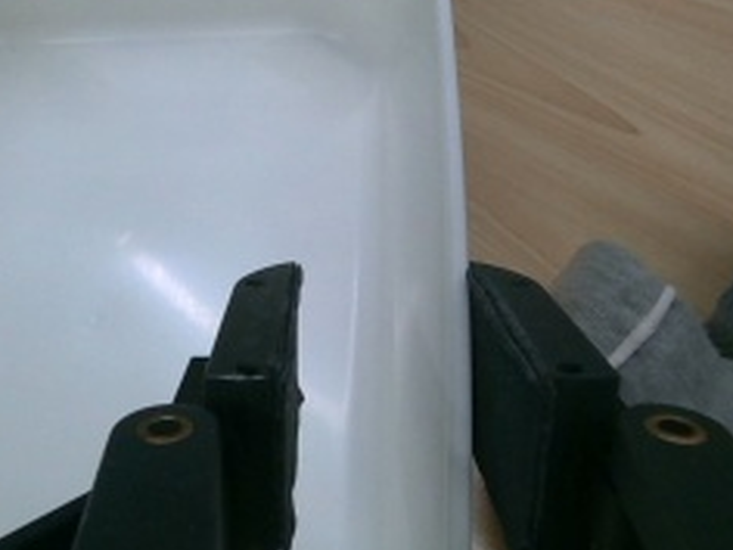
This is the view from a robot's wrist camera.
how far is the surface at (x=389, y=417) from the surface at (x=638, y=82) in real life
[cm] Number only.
15.6
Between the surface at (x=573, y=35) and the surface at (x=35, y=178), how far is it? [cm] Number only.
20.8
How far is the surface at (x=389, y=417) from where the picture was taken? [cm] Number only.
19.0
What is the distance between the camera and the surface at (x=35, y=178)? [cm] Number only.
23.4
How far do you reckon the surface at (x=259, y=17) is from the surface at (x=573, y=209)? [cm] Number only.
14.0
